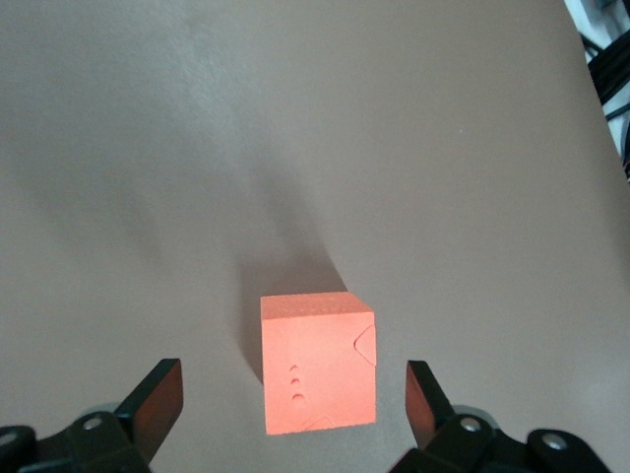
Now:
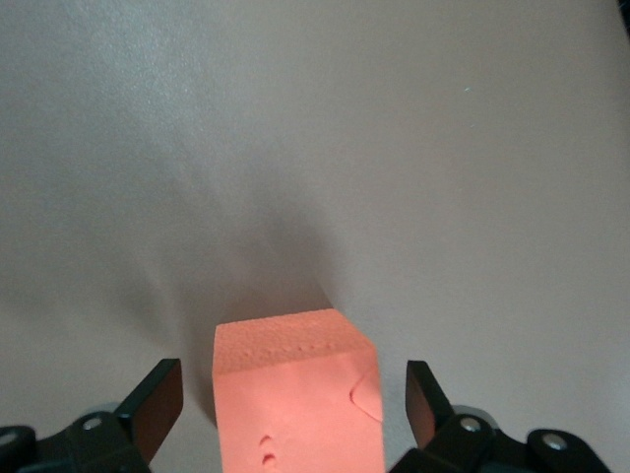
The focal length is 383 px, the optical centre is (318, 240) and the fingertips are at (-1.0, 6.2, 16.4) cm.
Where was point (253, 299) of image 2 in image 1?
[288, 279]
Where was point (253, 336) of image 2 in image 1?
[288, 303]
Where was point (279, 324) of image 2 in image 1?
[306, 298]
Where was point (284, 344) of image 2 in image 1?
[310, 307]
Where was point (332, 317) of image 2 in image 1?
[346, 296]
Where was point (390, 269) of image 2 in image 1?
[393, 266]
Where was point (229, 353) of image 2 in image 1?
[272, 310]
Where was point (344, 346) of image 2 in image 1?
[351, 310]
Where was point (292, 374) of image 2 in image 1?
[314, 324]
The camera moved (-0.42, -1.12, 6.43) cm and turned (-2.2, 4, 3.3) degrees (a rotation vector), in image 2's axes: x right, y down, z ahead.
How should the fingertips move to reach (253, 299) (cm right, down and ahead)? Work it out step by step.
In image 1: (288, 279)
Lens distortion: small
With the camera's turn undone = (288, 279) rotated by (2.2, -4, -3.3) degrees = (263, 267)
Disparity in y = 267 - 299 = -32 px
Pixels from centre = 267 - 240 = 27 px
Depth = (focal length * move down - pixels from centre * move ahead) / disparity = (383 * (-1.12) - 27 * 6.43) / (-32) = (-428.96 - 173.61) / (-32) = -602.57 / (-32) = 18.8 cm
Right of the camera = (x - centre x) * depth / focal length = (253 - 318) * 18.8 / 383 = -3.2 cm
Down from the camera = (y - centre y) * depth / focal length = (299 - 240) * 18.8 / 383 = 2.9 cm
Offset = (right, down, depth) - fingertips = (-3.2, 2.9, 18.8) - (-1.0, 6.2, 16.4) = (-2.2, -3.3, 2.4) cm
Between the fingers? no
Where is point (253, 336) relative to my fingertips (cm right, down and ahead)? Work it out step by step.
In image 1: (288, 303)
Lens distortion: small
With the camera's turn undone = (288, 303) rotated by (2.2, -4, -3.3) degrees = (264, 291)
Disparity in y = 291 - 336 = -45 px
Pixels from centre = 291 - 240 = 51 px
Depth = (focal length * move down - pixels from centre * move ahead) / disparity = (383 * (-1.12) - 51 * 6.43) / (-45) = (-428.96 - 327.93) / (-45) = -756.89 / (-45) = 16.8 cm
Right of the camera = (x - centre x) * depth / focal length = (253 - 318) * 16.8 / 383 = -2.9 cm
Down from the camera = (y - centre y) * depth / focal length = (336 - 240) * 16.8 / 383 = 4.2 cm
Offset = (right, down, depth) - fingertips = (-2.9, 4.2, 16.8) - (-1.0, 6.2, 16.4) = (-1.9, -2.0, 0.4) cm
Between the fingers? no
